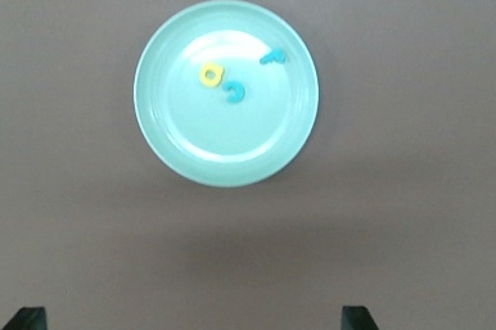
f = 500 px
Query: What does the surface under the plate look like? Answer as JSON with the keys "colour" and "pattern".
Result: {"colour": "greyish brown", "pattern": "plain"}
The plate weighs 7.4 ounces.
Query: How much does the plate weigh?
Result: 7.4 ounces
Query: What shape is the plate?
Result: round
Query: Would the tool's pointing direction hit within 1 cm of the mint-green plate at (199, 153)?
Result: No
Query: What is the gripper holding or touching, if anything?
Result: The gripper isn't holding or touching anything.
